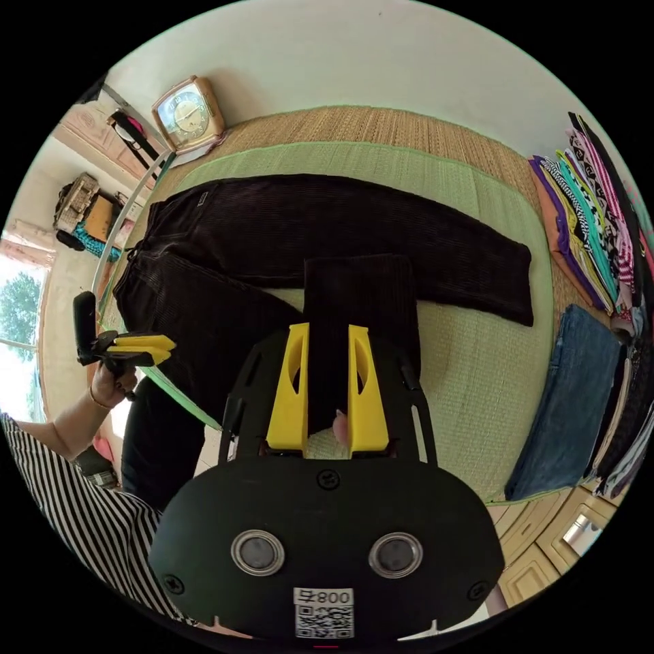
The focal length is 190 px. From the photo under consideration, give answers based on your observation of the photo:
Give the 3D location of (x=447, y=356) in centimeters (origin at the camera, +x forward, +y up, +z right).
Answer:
(24.2, -3.3, 17.0)

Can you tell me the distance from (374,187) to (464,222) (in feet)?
0.573

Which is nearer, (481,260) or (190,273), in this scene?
(481,260)

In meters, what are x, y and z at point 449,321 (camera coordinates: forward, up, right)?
(0.246, 0.018, 0.176)

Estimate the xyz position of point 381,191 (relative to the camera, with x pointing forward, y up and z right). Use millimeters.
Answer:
(282, 255, 95)

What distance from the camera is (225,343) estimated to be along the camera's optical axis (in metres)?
0.299

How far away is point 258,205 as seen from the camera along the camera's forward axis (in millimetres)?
325

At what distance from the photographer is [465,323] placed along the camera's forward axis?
240 millimetres

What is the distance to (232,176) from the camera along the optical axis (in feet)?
1.187

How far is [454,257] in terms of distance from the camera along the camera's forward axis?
0.807 feet

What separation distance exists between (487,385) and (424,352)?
12.0 cm

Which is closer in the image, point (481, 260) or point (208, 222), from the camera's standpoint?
point (481, 260)

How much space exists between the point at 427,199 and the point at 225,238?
0.398 meters

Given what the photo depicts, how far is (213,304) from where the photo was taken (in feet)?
1.018

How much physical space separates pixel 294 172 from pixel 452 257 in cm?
36.0

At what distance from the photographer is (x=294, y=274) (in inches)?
11.51

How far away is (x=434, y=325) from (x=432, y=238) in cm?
14.2

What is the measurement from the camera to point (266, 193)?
326mm

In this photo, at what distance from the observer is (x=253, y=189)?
1.098 feet

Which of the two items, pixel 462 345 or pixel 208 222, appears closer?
pixel 462 345

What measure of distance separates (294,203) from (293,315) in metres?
0.222
